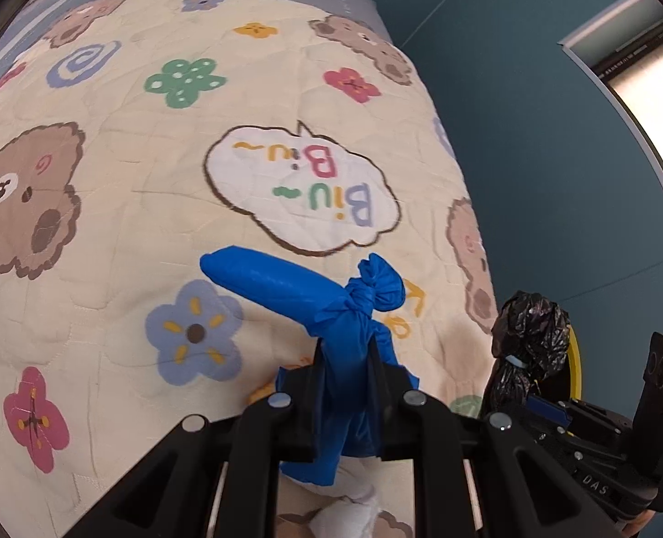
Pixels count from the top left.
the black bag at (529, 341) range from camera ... 144 millimetres.
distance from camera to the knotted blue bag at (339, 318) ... 109 millimetres.
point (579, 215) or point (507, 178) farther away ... Point (507, 178).
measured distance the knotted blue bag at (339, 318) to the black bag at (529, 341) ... 132 millimetres.
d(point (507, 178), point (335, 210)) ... 687 millimetres.
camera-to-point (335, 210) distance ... 258 millimetres.
